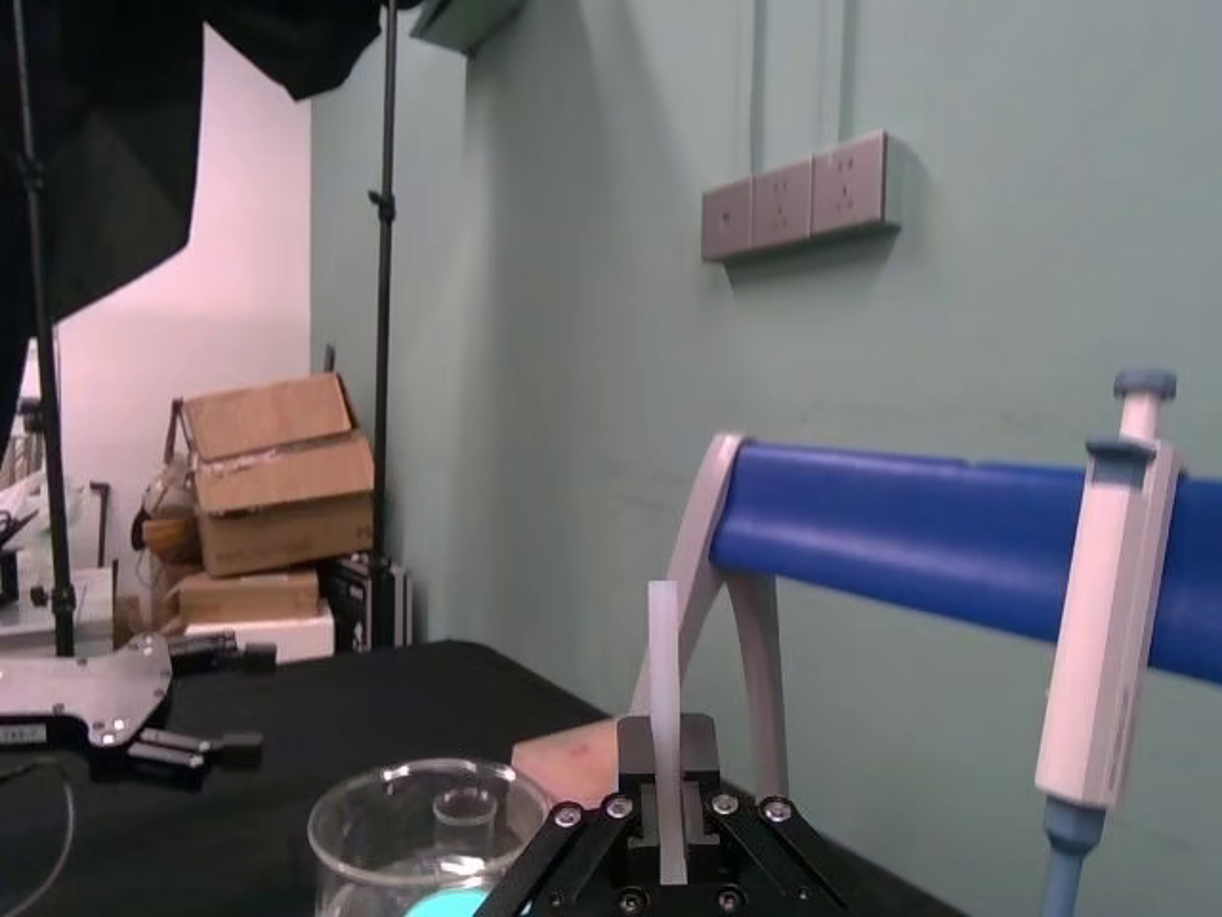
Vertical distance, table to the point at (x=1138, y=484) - 26.4 centimeters
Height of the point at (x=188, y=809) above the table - 0.0 centimeters
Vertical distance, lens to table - 27.9 centimeters
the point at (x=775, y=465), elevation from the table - 25.8 centimeters
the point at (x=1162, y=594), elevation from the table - 22.7 centimeters
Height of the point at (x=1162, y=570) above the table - 23.6 centimeters
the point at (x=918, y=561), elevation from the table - 22.3 centimeters
